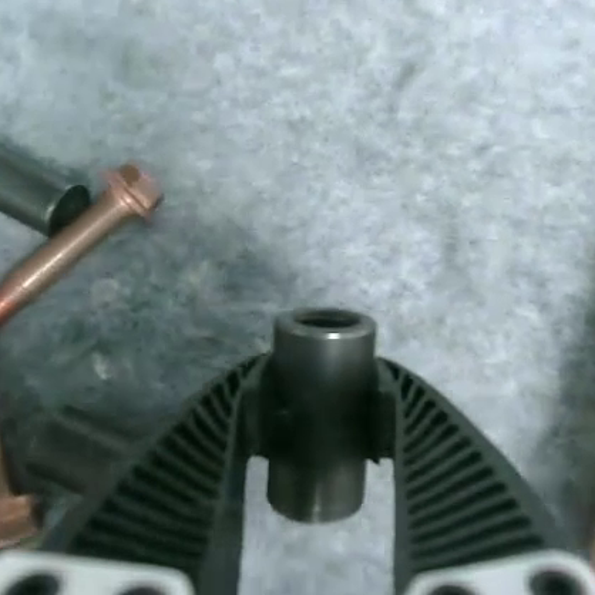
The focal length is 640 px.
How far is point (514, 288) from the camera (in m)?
0.191
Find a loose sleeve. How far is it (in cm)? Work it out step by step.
Pixel: (10, 184)
Opposite edges: (4, 213), (33, 156)
Size in the image = sqrt((33 - 4)**2 + (213 - 156)**2) = 64 px
Physical size ~ 1.8 cm
Distance from the camera = focal length * physical size / size in the image = 640 * 1.8 / 64 = 18.0 cm
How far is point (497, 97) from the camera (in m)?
0.216
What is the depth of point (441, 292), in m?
0.189
